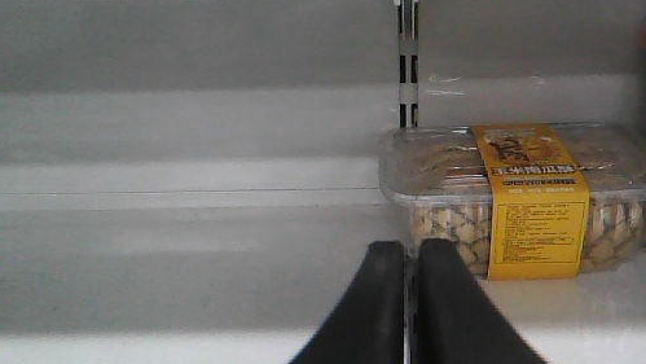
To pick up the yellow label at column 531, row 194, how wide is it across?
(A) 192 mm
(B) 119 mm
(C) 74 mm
C

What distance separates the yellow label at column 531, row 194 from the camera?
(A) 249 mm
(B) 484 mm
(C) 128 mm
B

